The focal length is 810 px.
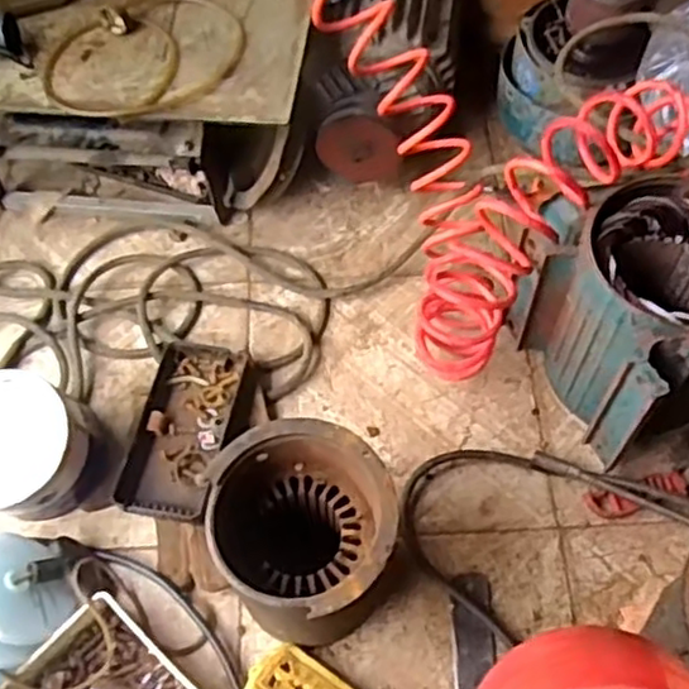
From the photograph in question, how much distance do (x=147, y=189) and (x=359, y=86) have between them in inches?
11.50

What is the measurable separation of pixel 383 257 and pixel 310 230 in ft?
0.320

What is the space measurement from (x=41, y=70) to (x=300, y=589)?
55.7 cm

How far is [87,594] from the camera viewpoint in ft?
2.365

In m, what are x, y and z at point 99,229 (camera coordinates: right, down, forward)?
(-0.294, -0.138, 0.976)

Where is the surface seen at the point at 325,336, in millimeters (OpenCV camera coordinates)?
(-21, -8, 892)

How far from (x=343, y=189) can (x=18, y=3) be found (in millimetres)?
403

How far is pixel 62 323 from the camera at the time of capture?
2.947 ft

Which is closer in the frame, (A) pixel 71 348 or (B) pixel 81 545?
(B) pixel 81 545

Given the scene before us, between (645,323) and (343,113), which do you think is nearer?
(645,323)

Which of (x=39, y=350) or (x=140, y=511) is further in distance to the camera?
(x=39, y=350)

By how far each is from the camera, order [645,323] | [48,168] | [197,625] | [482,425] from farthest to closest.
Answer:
1. [48,168]
2. [482,425]
3. [197,625]
4. [645,323]

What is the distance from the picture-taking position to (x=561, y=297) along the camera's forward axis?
0.754 m

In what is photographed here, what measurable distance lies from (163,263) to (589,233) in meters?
0.488

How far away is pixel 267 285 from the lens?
0.924 metres

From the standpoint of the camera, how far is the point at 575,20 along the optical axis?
90.0cm

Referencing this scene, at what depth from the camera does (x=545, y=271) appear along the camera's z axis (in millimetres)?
726

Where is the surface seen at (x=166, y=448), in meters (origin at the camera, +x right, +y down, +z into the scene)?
(-0.176, 0.103, 0.805)

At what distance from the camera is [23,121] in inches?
35.04

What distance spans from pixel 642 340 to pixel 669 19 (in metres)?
0.425

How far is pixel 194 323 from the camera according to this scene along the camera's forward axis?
90.7cm

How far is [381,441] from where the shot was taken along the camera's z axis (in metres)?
0.826

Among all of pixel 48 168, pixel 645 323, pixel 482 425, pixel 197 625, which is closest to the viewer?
pixel 645 323
